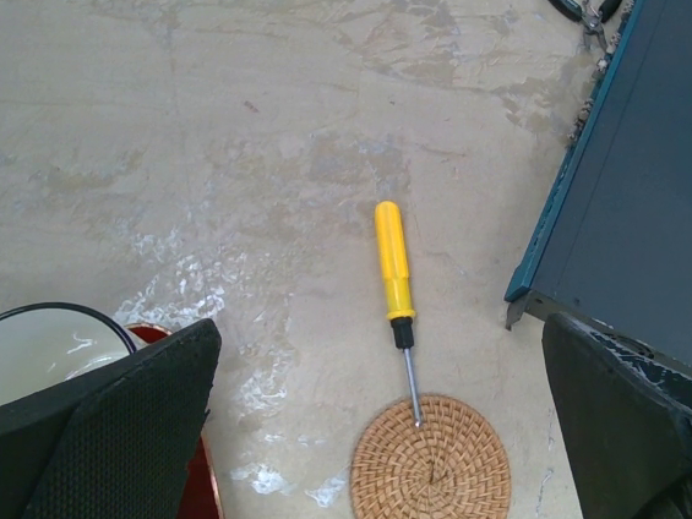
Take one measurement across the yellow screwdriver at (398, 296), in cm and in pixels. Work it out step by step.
Actual size ≈ 14.6 cm
Opposite edges: (385, 201), (416, 425)
Size in the image = √((416 − 385)² + (425 − 201)²) = 226 px
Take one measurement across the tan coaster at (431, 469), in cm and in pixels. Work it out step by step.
Actual size ≈ 9.4 cm
Opposite edges: (353, 460), (506, 460)
Size in the image = 506 − 353 = 153 px
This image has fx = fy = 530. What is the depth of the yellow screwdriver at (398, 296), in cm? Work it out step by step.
Depth = focal length × actual size / size in the image = 530 × 14.6 / 226 = 34.2 cm
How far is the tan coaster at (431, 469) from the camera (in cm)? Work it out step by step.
Depth = focal length × actual size / size in the image = 530 × 9.4 / 153 = 32.6 cm
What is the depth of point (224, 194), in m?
0.362
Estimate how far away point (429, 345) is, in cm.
34.5
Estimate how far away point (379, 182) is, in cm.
37.8
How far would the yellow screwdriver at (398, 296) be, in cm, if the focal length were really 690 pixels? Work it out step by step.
Depth = focal length × actual size / size in the image = 690 × 14.6 / 226 = 44.6 cm
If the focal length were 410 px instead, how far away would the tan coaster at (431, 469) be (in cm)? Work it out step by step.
Depth = focal length × actual size / size in the image = 410 × 9.4 / 153 = 25.2 cm
